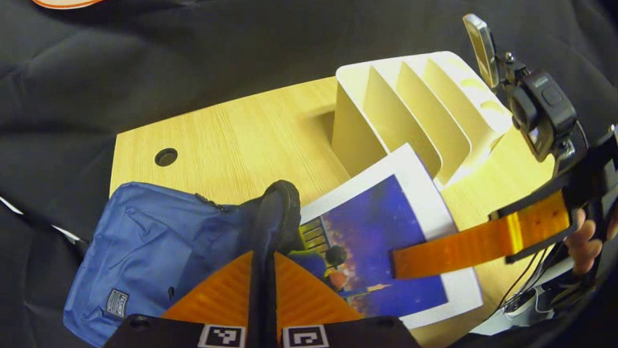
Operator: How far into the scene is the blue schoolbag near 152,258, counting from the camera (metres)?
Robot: 0.291 metres
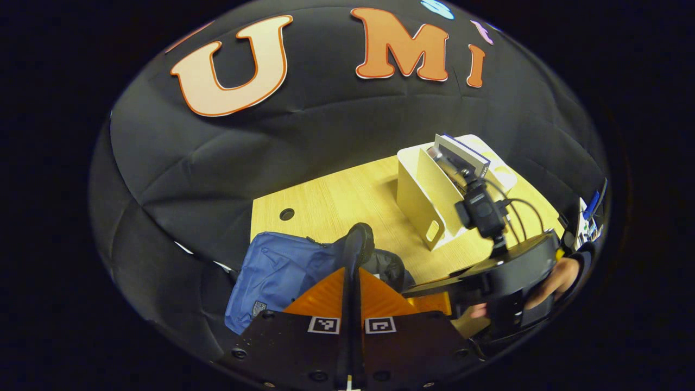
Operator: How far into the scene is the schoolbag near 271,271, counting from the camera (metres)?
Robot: 0.325 metres
